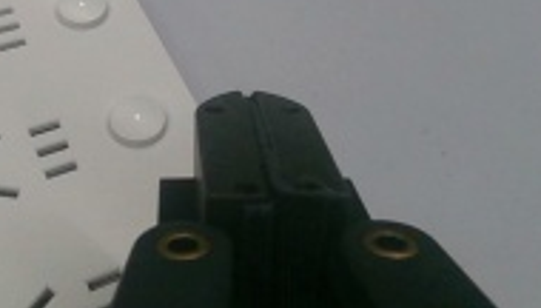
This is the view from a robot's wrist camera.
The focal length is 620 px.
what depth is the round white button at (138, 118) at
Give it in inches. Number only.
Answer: 5.9
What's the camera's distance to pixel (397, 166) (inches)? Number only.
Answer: 7.9
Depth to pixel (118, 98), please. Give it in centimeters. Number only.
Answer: 15.5
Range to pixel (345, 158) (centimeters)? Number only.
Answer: 19.9
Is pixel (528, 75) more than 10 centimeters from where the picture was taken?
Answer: Yes
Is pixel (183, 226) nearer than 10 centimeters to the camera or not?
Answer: Yes
